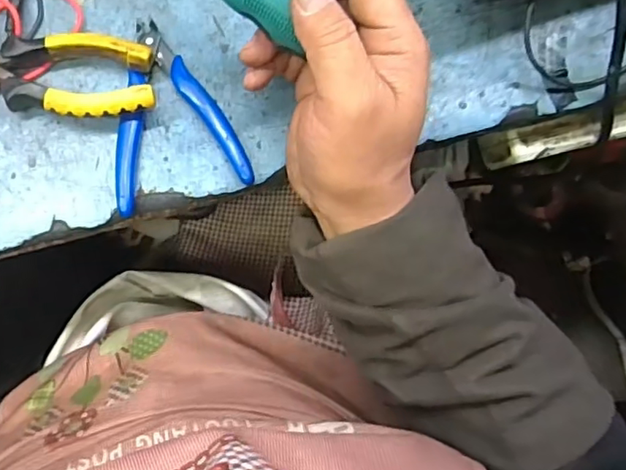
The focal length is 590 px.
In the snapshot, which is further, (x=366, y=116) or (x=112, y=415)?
(x=112, y=415)

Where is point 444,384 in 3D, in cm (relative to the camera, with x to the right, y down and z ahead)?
(6.8, 7.8, 34.7)

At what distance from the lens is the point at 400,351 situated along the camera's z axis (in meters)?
0.339

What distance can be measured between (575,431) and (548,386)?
1.10 inches

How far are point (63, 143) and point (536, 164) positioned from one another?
40.85 inches

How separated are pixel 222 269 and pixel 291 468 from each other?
334mm

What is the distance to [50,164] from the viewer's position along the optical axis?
33.4cm

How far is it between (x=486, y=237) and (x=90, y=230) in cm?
102.2

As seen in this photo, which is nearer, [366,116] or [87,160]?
[366,116]

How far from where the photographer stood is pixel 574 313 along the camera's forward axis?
124.8 centimetres

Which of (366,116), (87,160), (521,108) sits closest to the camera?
(366,116)

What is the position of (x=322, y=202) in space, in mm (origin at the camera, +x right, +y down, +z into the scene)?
(3, -19, 322)

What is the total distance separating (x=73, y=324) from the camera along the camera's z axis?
46.8cm

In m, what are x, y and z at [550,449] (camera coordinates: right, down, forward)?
(0.119, 0.108, 0.345)

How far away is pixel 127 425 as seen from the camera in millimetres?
331

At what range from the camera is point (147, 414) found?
0.336 meters

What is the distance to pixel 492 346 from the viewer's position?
34.6 cm

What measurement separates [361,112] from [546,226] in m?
1.042

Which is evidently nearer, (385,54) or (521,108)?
(385,54)

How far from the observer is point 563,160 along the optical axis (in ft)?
3.933

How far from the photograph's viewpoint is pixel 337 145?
28.7 centimetres

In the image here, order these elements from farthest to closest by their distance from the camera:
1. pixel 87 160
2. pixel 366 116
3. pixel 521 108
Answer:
pixel 521 108
pixel 87 160
pixel 366 116
